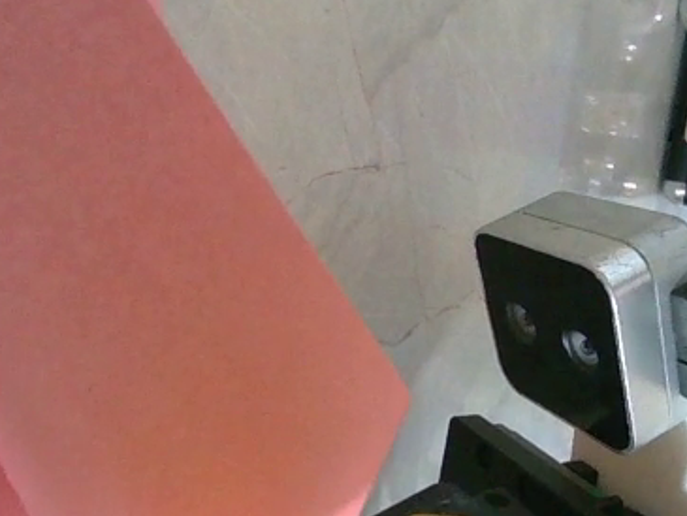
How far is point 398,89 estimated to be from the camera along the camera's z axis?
0.587 feet

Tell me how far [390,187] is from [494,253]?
42 mm

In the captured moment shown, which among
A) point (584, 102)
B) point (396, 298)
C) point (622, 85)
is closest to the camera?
point (396, 298)

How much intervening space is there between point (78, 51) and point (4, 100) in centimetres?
1.2

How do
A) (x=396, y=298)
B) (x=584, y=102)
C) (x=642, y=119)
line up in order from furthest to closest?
1. (x=642, y=119)
2. (x=584, y=102)
3. (x=396, y=298)

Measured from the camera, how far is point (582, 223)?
0.465ft

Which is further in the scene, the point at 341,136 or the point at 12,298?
the point at 341,136

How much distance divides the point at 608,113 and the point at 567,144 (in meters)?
0.059

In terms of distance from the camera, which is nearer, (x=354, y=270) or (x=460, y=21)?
(x=354, y=270)

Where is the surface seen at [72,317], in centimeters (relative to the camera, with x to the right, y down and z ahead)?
(-3.7, 0.8, 10.1)

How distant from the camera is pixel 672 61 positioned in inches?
17.26

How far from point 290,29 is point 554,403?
0.092 m

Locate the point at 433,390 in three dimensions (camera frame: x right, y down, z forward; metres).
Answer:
(0.029, 0.042, 0.231)

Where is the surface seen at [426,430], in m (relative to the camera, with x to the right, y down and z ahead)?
(0.026, 0.055, 0.232)

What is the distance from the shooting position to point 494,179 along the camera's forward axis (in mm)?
240

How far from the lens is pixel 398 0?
17.1 cm

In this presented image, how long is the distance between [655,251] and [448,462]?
0.089 m

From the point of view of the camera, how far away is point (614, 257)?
4.96 inches

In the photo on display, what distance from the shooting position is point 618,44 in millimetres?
334

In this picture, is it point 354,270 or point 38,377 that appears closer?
point 38,377

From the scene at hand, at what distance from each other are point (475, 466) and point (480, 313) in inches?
3.11

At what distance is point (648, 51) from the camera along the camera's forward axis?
385 mm

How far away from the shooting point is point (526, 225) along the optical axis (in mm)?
149
